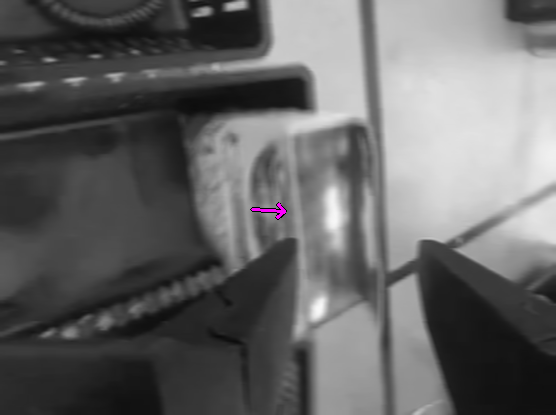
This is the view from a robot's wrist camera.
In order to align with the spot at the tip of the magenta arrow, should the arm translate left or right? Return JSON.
{"answer": "left"}
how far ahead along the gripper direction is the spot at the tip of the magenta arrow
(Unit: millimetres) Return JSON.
{"answer_mm": 39}
